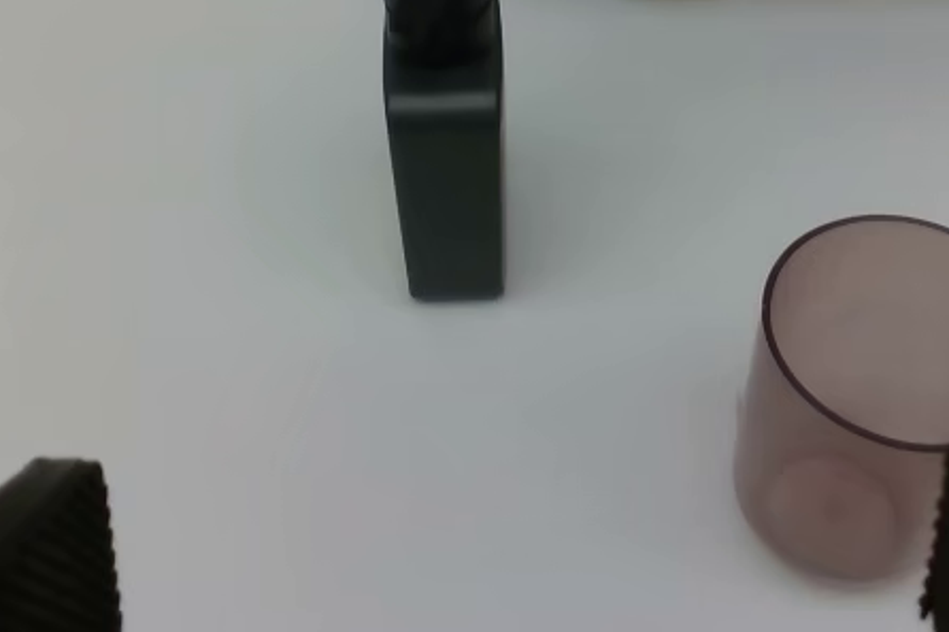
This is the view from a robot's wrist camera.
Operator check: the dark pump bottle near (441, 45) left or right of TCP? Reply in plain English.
To center on the dark pump bottle near (441, 45), the arm must translate left.
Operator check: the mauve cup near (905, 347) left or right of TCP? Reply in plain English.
To center on the mauve cup near (905, 347), the arm must translate right.
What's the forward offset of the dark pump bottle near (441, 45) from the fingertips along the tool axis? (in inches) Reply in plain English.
Along where the gripper points, the separation between its tips and the dark pump bottle near (441, 45) is 9.2 inches.
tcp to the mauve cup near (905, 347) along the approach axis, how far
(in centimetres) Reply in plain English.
Along where the gripper points, the separation between its tips and the mauve cup near (905, 347) is 20.2 centimetres.
